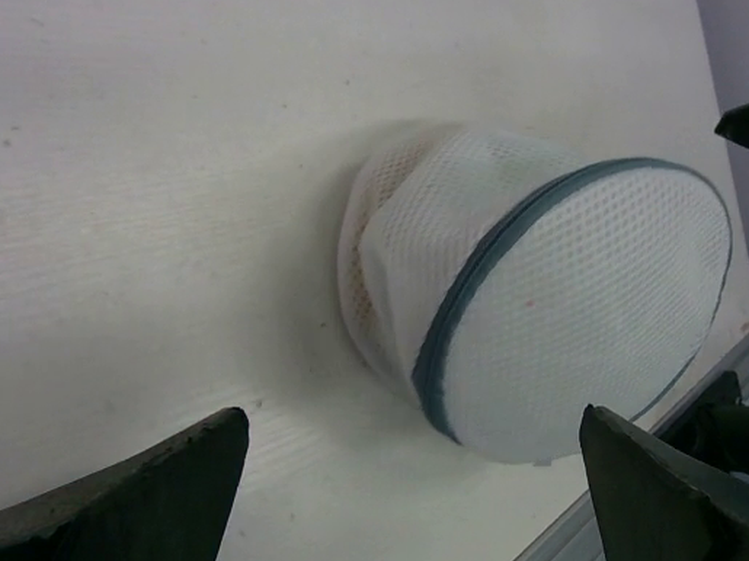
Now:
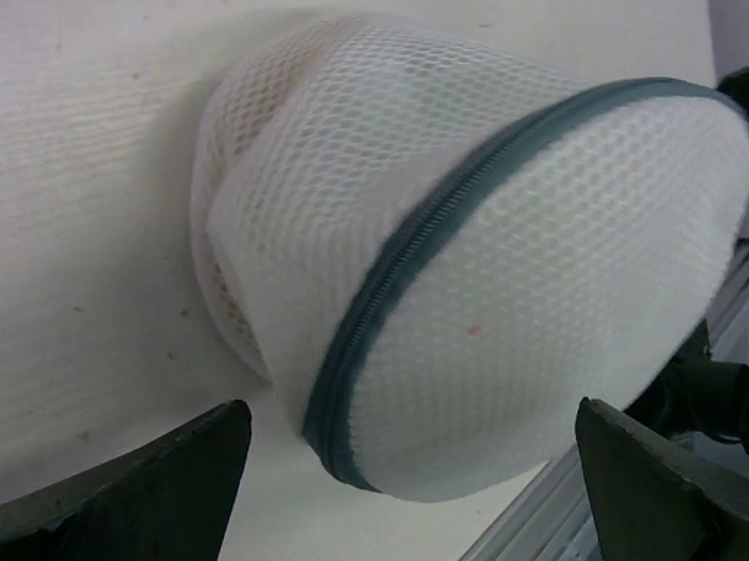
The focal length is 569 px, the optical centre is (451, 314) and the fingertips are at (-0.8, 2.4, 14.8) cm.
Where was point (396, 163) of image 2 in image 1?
[481, 202]
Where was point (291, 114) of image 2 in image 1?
[420, 175]
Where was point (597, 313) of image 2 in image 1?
[610, 302]
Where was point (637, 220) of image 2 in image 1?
[634, 242]
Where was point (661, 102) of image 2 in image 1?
[648, 170]
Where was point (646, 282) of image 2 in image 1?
[644, 286]
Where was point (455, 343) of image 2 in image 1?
[518, 312]
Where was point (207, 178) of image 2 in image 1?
[354, 222]
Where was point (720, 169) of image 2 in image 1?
[695, 216]
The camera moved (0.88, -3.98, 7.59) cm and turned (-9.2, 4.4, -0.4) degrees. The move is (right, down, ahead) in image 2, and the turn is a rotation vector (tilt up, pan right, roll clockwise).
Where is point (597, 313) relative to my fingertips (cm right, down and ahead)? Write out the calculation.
Match in image 1: (610, 302)
Lens distortion: small
Corrected for the turn = (610, 302) rotated by (9.2, -4.4, 0.4) degrees = (566, 211)
Shift in y = 211 - 313 = -102 px
Pixels from centre = 211 - 314 = -103 px
Depth = (focal length × move down - pixels from centre × move ahead) / shift = (569 × (-3.98) - (-103) × 7.59) / (-102) = (-2264.62 - (-781.77)) / (-102) = -1482.85 / (-102) = 14.5 cm
Right of the camera = (x - centre x) × depth / focal length = (597 - 451) × 14.5 / 569 = 3.7 cm
Down from the camera = (y - centre y) × depth / focal length = (313 - 314) × 14.5 / 569 = 0.0 cm
Offset = (right, down, depth) - fingertips = (3.7, 0.0, 14.5) - (-0.8, 2.4, 14.8) = (4.5, -2.4, -0.3) cm
Is that point where the fingertips would close? no
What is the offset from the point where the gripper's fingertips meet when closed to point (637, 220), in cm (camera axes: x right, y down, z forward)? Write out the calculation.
Match in image 1: (634, 242)
Lens distortion: small
Corrected for the turn = (634, 242) rotated by (9.2, -4.4, 0.4) degrees = (593, 150)
Shift in y = 150 - 220 = -70 px
Pixels from centre = 150 - 314 = -164 px
Depth = (focal length × move down - pixels from centre × move ahead) / shift = (569 × (-3.98) - (-164) × 7.59) / (-70) = (-2264.62 - (-1244.76)) / (-70) = -1019.86 / (-70) = 14.6 cm
Right of the camera = (x - centre x) × depth / focal length = (637 - 451) × 14.6 / 569 = 4.8 cm
Down from the camera = (y - centre y) × depth / focal length = (220 - 314) × 14.6 / 569 = -2.4 cm
Offset = (right, down, depth) - fingertips = (4.8, -2.4, 14.6) - (-0.8, 2.4, 14.8) = (5.6, -4.8, -0.2) cm
Is that point where the fingertips would close? no
